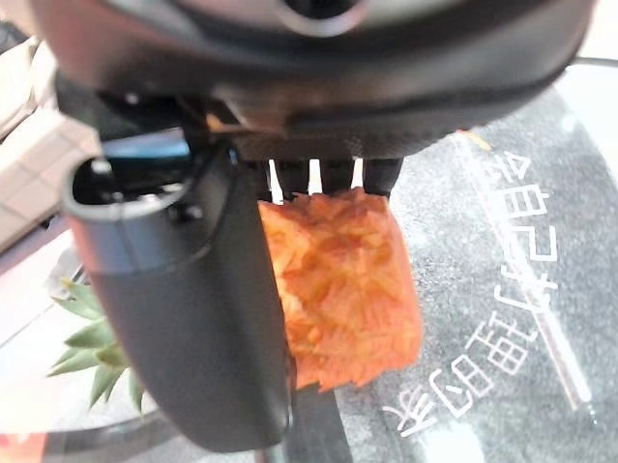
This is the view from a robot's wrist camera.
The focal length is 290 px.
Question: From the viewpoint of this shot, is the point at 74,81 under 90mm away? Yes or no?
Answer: yes

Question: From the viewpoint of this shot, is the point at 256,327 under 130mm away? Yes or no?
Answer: yes

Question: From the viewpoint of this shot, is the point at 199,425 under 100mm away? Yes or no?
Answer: yes

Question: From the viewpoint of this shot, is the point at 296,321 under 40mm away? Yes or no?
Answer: no

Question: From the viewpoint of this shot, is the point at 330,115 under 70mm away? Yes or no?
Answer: yes

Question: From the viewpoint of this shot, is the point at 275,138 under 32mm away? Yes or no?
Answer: no

